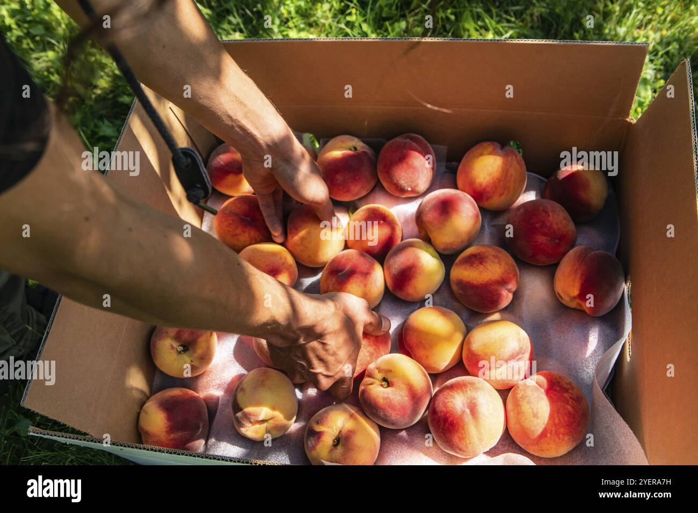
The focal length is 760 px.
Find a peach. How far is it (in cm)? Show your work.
Position in the image: (547, 413)
Edges: (532, 375), (562, 454)
Size in pixels = √((562 - 532)² + (454 - 375)²) = 85 px
True size ≈ 8.2 cm
Distance = focal length · true size / size in pixels = 760 · 8.2 / 85 = 73.3 cm
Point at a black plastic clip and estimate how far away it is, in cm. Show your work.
Position in the image: (193, 177)
Edges: (180, 148), (214, 215)
Size in pixels = √((214 - 180)² + (215 - 148)²) = 75 px
True size ≈ 6.0 cm
Distance = focal length · true size / size in pixels = 760 · 6.0 / 75 = 60.8 cm
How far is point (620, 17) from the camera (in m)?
1.07
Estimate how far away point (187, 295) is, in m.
0.51
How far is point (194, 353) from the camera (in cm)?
80.9
